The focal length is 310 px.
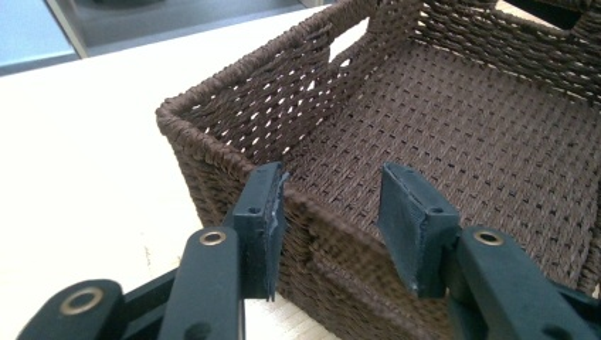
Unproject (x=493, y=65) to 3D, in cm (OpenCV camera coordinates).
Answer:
(23.8, -12.9, 37.6)

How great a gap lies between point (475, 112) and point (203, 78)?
0.30 meters

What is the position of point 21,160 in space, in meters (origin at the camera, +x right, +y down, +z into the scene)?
(-0.248, -0.008, 0.271)

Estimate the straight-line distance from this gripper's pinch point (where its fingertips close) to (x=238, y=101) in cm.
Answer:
12.0

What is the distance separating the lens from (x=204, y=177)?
178 millimetres

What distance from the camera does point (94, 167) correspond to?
27.2cm

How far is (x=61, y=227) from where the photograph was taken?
0.24 m

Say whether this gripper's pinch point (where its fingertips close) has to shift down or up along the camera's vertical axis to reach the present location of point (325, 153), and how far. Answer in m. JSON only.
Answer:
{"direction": "up", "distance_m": 0.022}

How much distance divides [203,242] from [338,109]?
0.868 feet

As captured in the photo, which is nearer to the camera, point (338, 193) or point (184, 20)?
point (338, 193)

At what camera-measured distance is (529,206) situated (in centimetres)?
25.2

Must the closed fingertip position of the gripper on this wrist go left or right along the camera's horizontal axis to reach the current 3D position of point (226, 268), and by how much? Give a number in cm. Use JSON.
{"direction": "left", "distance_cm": 2.4}

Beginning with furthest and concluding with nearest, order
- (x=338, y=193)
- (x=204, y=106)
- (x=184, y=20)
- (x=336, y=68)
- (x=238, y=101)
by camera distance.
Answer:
(x=184, y=20) > (x=336, y=68) > (x=338, y=193) > (x=238, y=101) > (x=204, y=106)

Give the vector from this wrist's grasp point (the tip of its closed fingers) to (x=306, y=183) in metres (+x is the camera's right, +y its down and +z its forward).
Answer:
(-0.005, 0.004, 0.146)

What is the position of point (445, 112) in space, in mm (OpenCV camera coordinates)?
(155, -61, 327)

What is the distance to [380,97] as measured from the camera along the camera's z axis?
0.34 metres

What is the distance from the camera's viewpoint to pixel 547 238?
23.4cm

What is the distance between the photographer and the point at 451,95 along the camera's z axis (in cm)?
34.4

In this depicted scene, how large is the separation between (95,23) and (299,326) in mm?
1829

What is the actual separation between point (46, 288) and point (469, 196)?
1.069 ft

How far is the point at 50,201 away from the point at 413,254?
289mm

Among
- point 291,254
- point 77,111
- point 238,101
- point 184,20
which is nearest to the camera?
point 291,254

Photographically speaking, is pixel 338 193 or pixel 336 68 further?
pixel 336 68

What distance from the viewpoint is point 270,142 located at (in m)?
0.25

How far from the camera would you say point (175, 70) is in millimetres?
364

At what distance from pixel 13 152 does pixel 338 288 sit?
0.31 m

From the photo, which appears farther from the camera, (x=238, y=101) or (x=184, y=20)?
(x=184, y=20)
